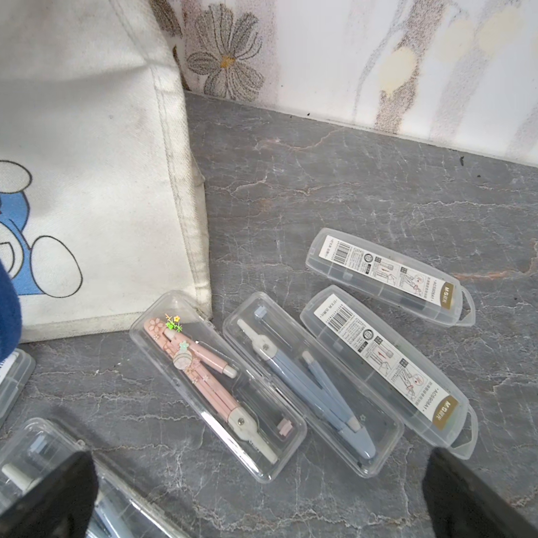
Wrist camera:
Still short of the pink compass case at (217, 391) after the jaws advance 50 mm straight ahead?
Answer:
yep
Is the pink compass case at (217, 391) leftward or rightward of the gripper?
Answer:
left
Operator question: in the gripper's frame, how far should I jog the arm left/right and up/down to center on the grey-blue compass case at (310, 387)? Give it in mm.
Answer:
39 mm to the right, then 80 mm down
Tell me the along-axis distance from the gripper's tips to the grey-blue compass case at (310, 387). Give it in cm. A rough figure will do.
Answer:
12 cm
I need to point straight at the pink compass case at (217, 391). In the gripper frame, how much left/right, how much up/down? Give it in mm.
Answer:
27 mm to the left, then 77 mm down
